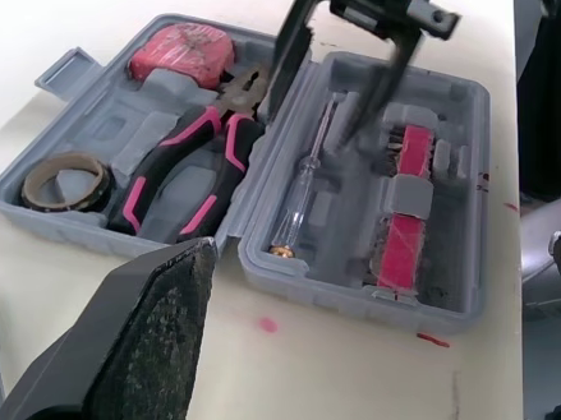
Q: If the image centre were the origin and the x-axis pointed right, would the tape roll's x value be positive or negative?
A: negative
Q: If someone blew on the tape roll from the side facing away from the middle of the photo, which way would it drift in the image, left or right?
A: right
